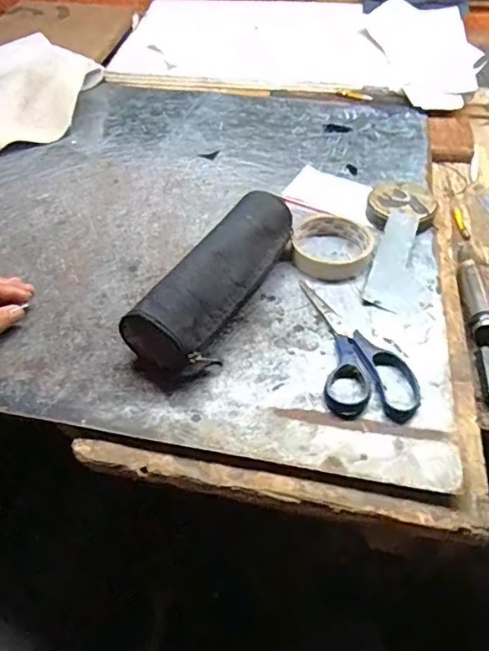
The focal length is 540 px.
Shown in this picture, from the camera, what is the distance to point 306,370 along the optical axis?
485mm

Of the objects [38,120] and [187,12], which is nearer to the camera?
[38,120]

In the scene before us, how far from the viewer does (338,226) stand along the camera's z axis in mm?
606

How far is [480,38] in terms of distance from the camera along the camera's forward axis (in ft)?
3.417

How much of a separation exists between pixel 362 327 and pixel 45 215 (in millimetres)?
396

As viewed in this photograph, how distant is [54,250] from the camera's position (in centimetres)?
59.4

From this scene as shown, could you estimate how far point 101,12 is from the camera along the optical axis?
1.018 meters

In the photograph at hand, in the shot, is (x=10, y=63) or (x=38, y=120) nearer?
(x=38, y=120)

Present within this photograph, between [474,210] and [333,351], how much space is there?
331 mm

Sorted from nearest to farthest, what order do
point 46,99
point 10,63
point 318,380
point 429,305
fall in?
1. point 318,380
2. point 429,305
3. point 46,99
4. point 10,63

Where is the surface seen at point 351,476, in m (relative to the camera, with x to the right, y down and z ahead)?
(0.078, 0.111, 0.414)

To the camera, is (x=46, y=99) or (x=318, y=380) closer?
(x=318, y=380)

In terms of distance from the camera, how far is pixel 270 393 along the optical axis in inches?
18.39

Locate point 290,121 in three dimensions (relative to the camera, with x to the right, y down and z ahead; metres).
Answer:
(0.068, -0.303, 0.790)

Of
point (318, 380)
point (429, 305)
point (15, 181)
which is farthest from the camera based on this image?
point (15, 181)

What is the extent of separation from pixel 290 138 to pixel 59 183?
32.8 centimetres

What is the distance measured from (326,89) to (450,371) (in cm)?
55.4

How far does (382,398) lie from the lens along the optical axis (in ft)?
1.498

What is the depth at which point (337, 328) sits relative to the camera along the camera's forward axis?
0.516 metres

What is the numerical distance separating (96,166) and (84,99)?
0.209 m

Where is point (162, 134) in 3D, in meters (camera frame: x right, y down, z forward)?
(-0.121, -0.279, 0.764)

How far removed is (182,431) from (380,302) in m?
0.236

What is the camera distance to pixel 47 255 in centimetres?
58.8
